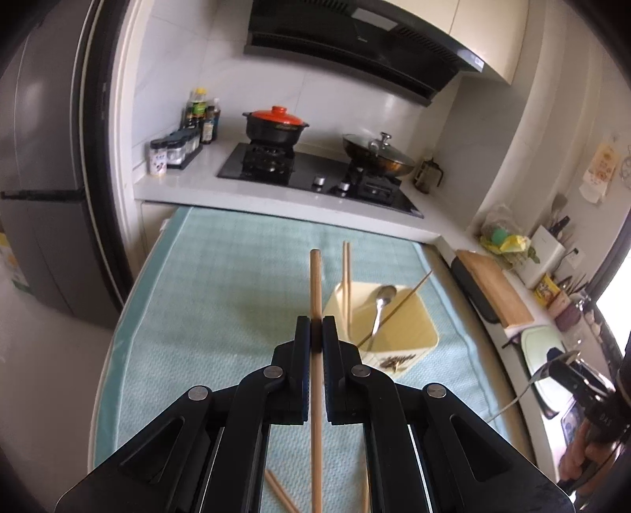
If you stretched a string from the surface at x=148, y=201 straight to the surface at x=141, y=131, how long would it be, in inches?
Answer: 9 in
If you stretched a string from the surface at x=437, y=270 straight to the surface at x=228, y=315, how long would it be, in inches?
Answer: 25 in
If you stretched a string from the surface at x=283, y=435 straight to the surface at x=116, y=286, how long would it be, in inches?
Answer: 33 in
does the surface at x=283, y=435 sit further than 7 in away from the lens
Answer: Yes
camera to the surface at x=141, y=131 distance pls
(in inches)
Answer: 20 in
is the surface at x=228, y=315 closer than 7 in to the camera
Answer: No
